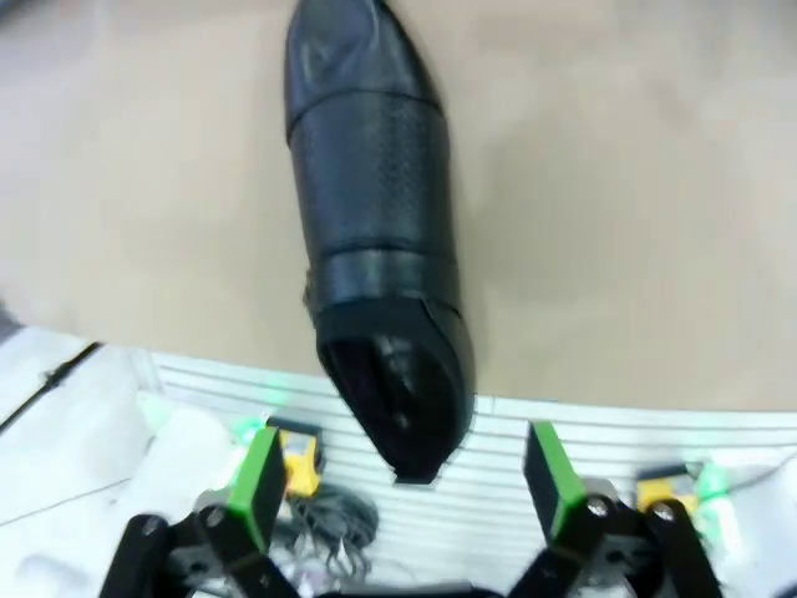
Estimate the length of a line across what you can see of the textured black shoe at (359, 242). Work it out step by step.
Physical span ~ 6.9 cm
Opposite edges: (307, 248), (450, 232)
Apparent span = sqrt((450 - 307)**2 + (248 - 232)**2) = 144 px
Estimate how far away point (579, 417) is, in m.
0.480
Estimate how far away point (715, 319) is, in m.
0.251
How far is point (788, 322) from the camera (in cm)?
23.5
